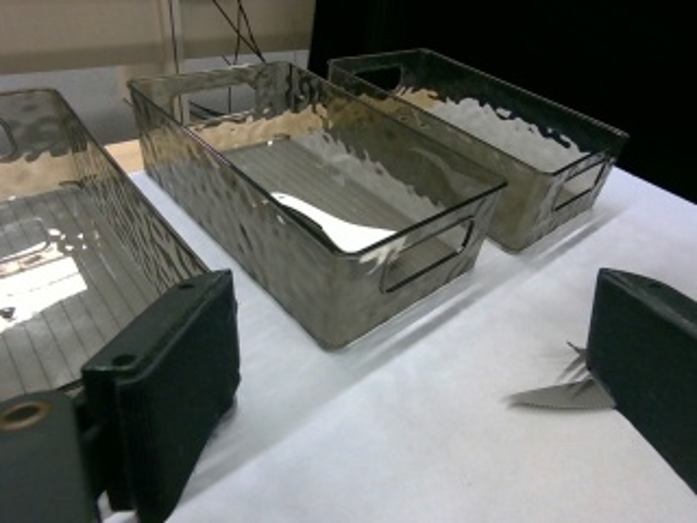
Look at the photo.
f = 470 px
Query: Tell me: point (83, 66) or point (430, 186), which is nearer the camera?
Result: Point (430, 186)
Query: How far back from the lens is point (299, 441)? [inches] Round it.
Result: About 9 inches
Query: How far is point (299, 441) away from point (83, 66)? [inches] Round it.
Result: About 57 inches
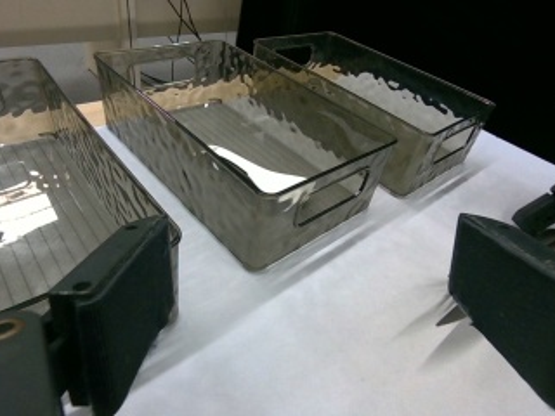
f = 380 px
Query: Tell me: point (248, 361) or point (346, 240), which is nearer the camera?
Result: Point (248, 361)
Query: How far back from the lens is point (408, 245)? [inches] Round it.
Result: About 13 inches
Query: How far is point (179, 323) away from point (422, 141)? [inches] Round it.
Result: About 10 inches
